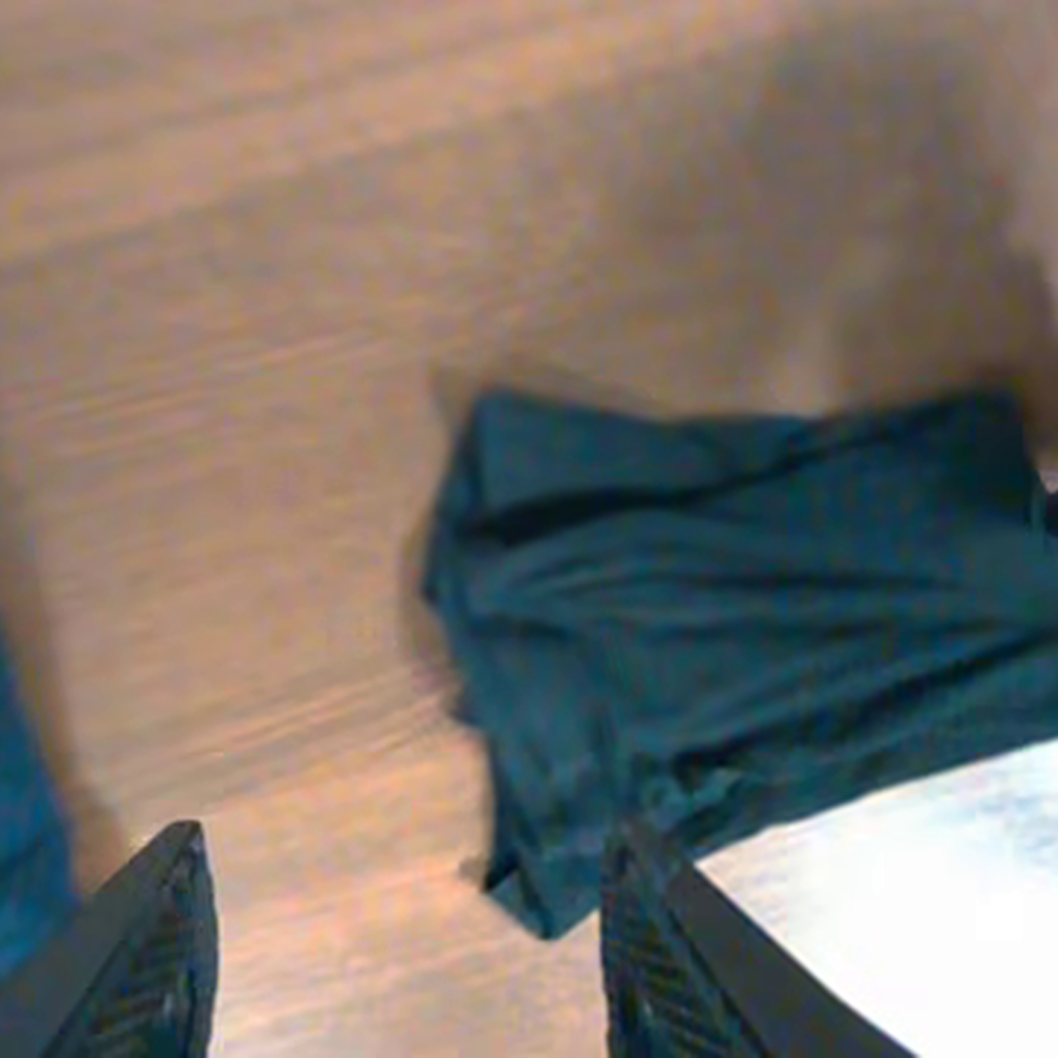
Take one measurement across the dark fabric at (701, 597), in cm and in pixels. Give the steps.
Actual size: about 28.0 cm
Opposite edges: (465, 687), (1032, 473)
Apparent size = sqrt((1032 - 465)^2 + (687 - 473)^2) = 606 px
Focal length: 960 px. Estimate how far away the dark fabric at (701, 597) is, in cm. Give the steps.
Distance = focal length * actual size / apparent size = 960 * 28.0 / 606 = 44.4 cm
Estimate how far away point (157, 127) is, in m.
0.458
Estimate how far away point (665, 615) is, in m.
0.430
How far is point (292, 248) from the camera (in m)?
0.453
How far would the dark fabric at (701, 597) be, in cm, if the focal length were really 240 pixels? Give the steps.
Distance = focal length * actual size / apparent size = 240 * 28.0 / 606 = 11.1 cm
